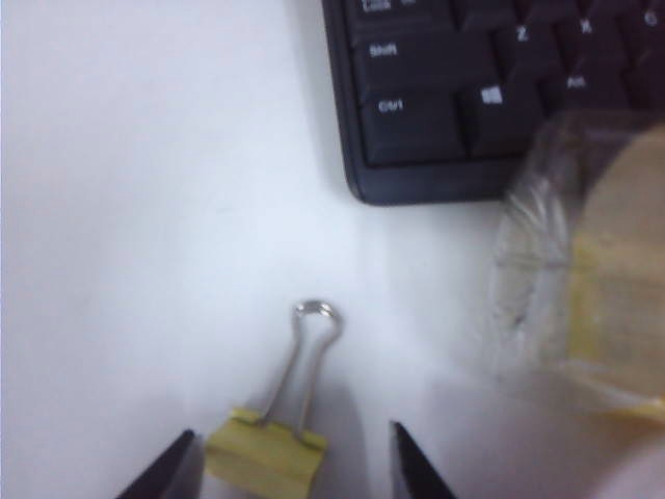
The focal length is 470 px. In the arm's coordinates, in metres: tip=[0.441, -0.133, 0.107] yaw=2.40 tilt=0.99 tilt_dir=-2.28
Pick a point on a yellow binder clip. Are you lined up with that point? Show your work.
Yellow binder clip: at (271, 460)
Where the gripper would land if lowered straight down: (306, 450)
Gap right in the picture ≈ -0.009 m
Gap up in the picture ≈ -0.002 m
Picture right, in the arm's axes = (cos(yaw), sin(yaw)) = (cos(2.40), sin(2.40)) = (-0.737, 0.675)
Picture up, in the arm's axes = (-sin(yaw), cos(yaw)) = (-0.675, -0.737)
Move = gap right × picture right + gap up × picture up = -0.009 × (-0.737, 0.675) + (-0.002) × (-0.675, -0.737) = (0.008, -0.005) m
New position = tip + move = (0.441, -0.133) + (0.008, -0.005) = (0.449, -0.138) m
Length of the move = √(0.008² + (-0.005)²) = 0.009 m
Lined up (within 0.02 m)? 0.009 < 0.02, so yes
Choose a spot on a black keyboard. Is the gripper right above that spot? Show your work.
Black keyboard: at (449, 85)
Where the gripper would land if lowered straight down: (306, 450)
Gap right in the picture ≈ 0.037 m
Gap up in the picture ≈ 0.095 m
Picture right, in the arm's axes = (cos(yaw), sin(yaw)) = (cos(2.40), sin(2.40)) = (-0.737, 0.675)
Picture up, in the arm's axes = (-sin(yaw), cos(yaw)) = (-0.675, -0.737)
Move = gap right × picture right + gap up × picture up = 0.037 × (-0.737, 0.675) + 0.095 × (-0.675, -0.737) = (-0.091, -0.045) m
New position = tip + move = (0.441, -0.133) + (-0.091, -0.045) = (0.350, -0.178) m
Length of the move = √((-0.091)² + (-0.045)²) = 0.102 m
Lined up (within 0.02 m)? 0.102 ≥ 0.02, so no
